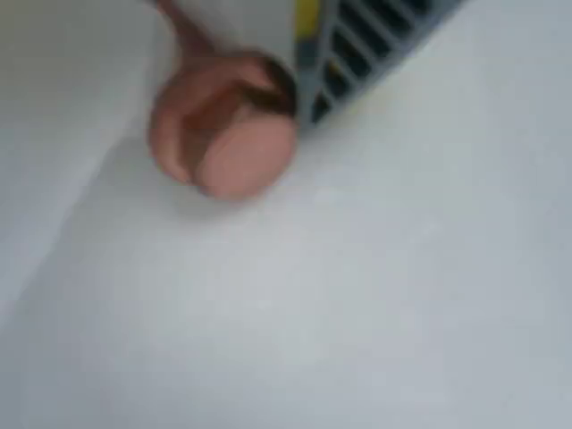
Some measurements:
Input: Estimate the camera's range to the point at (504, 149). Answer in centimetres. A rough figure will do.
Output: 15
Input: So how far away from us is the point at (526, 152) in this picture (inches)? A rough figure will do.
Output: 6
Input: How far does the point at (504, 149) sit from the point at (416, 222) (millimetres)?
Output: 43
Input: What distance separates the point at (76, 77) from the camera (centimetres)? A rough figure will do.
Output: 11
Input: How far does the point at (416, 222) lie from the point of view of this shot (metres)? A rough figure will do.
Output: 0.15
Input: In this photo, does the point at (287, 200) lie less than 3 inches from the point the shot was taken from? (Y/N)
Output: N
